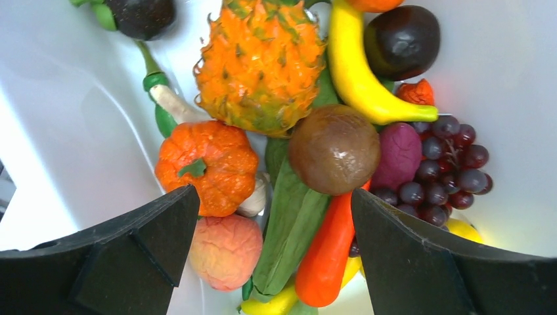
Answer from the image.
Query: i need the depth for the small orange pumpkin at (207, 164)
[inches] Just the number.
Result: 8.3
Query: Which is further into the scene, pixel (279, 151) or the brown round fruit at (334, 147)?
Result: pixel (279, 151)
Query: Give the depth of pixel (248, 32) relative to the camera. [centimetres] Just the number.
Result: 18.5
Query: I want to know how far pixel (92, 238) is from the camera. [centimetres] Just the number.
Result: 7.9
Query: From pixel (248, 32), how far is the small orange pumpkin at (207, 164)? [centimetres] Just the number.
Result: 9.6
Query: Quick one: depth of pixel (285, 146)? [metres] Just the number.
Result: 0.265
